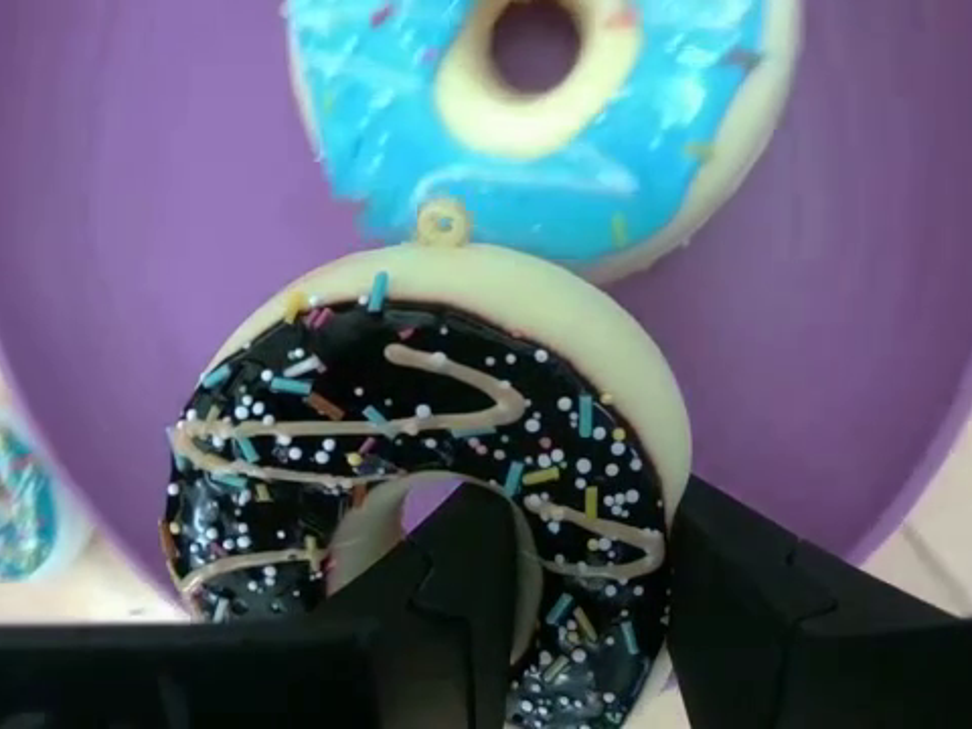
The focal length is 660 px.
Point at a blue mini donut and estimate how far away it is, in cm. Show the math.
Location: (592, 169)
Opposite edges: (312, 140), (764, 140)
Size in pixels = 764 - 312 = 452 px
True size ≈ 6.9 cm
Depth = focal length × true size / size in pixels = 660 × 6.9 / 452 = 10.1 cm
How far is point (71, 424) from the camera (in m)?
0.142
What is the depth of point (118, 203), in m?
0.142
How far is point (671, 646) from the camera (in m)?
0.089
